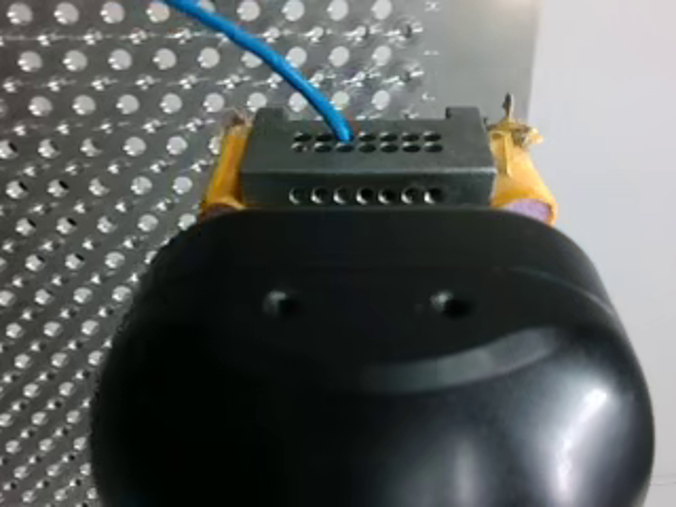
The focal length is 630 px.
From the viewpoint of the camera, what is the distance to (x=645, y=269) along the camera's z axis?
2.617 feet

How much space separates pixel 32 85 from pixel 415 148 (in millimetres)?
239

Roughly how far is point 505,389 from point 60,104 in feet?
0.938

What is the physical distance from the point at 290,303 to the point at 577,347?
36 millimetres

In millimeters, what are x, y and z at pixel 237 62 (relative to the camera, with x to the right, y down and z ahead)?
(-47, -89, 297)

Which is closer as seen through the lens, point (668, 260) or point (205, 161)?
point (205, 161)

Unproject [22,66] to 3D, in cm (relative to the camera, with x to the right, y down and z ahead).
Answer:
(-14.4, -8.5, 29.1)

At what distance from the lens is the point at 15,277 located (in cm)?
33.7

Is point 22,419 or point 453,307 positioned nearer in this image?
point 453,307

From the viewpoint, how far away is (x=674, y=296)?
2.806 ft

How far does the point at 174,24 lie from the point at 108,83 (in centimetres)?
4.3

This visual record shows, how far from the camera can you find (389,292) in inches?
3.16

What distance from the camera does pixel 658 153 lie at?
60.7 centimetres

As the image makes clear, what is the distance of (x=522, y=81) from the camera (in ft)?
1.017

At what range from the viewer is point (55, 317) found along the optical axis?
348 mm

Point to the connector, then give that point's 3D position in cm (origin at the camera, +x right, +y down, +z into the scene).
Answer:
(362, 159), at (0.5, -1.8, 11.9)

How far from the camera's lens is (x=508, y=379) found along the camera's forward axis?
2.82 inches

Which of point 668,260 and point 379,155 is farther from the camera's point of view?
point 668,260
